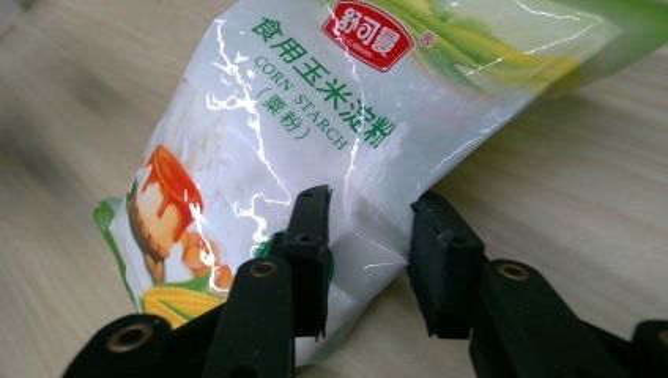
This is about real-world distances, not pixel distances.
Straight-line distance, the point at (243, 21) to the point at (377, 43): 2 inches.
Going straight from the point at (602, 260) to the point at (367, 191) covers 3 inches.
In the depth comparison of the point at (243, 21) and the point at (361, 213), the closer one is the point at (361, 213).
In this image, the depth of the point at (377, 43) is roughly 4 inches.
The camera's distance to the point at (657, 169) comes out to 5 inches.
In camera coordinates, the point at (367, 191) has a depth of 4 inches.
